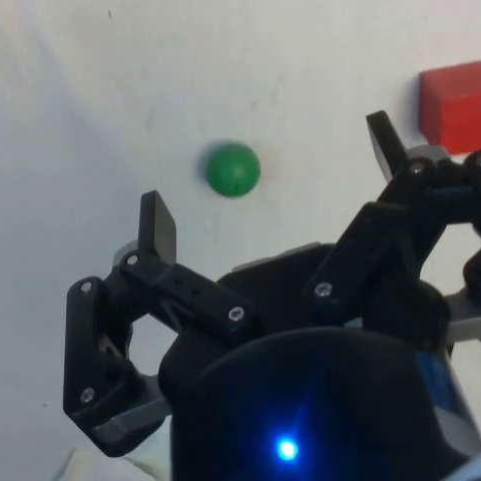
1. 6.4 cm wide hole, the green ball pass or not
yes
2. Using depth, how far is the green ball seen at (231, 168) from the red cube seen at (466, 100)?
approximately 16.9 cm
